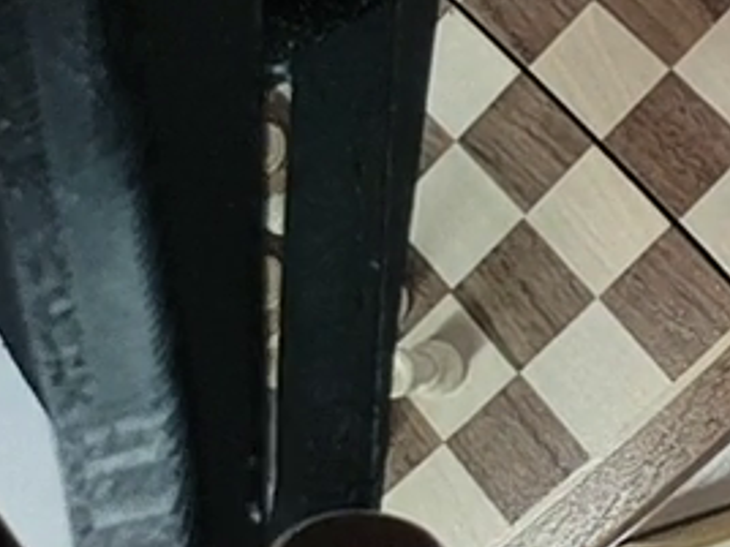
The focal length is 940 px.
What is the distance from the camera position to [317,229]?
8.9 cm

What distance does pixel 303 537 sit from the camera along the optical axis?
81mm

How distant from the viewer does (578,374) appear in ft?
0.808

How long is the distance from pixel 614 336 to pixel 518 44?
87 millimetres

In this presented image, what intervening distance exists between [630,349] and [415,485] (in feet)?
0.242

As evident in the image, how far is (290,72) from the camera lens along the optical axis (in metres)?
0.089

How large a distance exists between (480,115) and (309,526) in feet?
0.652

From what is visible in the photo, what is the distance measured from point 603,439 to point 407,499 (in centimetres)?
6.1

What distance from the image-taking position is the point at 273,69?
0.090m

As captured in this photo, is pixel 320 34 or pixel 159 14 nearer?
pixel 159 14

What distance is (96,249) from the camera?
50 millimetres

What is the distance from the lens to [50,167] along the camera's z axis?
4.9cm

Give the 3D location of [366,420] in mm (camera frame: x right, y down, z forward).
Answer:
(0, 14, 89)

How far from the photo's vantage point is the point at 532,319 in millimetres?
254

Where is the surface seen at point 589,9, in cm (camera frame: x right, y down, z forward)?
(6.3, -7.4, 25.2)

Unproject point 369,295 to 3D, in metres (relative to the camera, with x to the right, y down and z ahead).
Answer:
(0.000, 0.002, 0.088)

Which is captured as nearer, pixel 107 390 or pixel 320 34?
pixel 107 390

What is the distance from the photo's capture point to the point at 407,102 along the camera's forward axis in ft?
0.294

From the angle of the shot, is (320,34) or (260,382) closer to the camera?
(260,382)

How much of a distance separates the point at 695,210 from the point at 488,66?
0.073 meters
